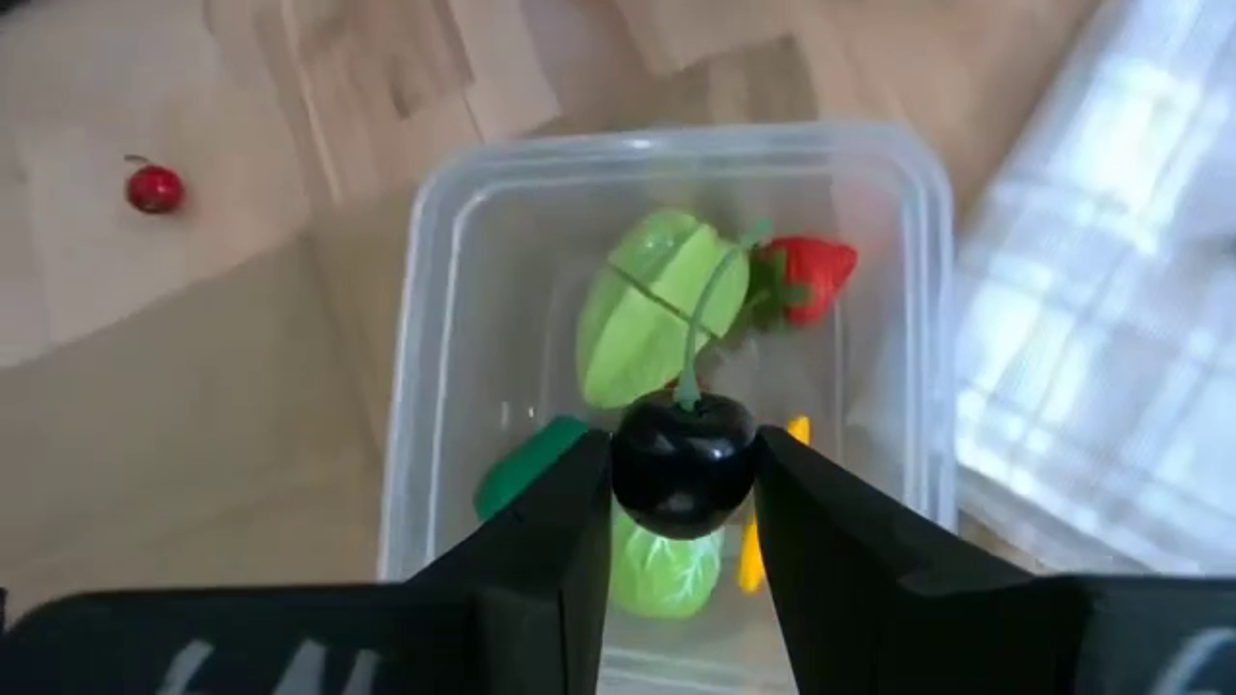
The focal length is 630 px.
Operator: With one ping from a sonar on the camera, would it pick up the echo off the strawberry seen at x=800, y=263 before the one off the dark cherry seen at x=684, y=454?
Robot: No.
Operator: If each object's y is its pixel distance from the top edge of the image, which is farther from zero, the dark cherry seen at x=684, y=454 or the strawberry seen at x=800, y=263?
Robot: The dark cherry.
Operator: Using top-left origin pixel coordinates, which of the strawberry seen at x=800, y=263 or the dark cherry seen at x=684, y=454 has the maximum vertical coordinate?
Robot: The dark cherry.
